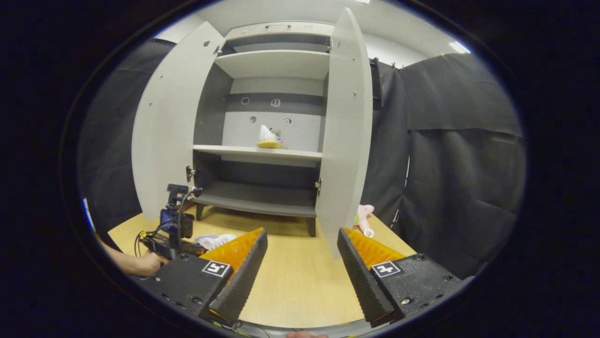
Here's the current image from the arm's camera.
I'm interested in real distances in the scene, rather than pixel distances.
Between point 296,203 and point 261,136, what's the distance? Measured in 3D, the distance from point 296,203 to point 261,136 is 0.279 metres.
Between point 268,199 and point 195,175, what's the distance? Measured in 3D, the distance from point 268,199 to point 195,175 is 0.301 metres.
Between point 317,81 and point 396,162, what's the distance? Measured in 3D, the distance from point 317,81 to point 396,162 is 0.847 metres.
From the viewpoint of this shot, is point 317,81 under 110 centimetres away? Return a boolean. True
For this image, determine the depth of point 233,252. The camera is separated from point 233,252 by 0.092 metres.
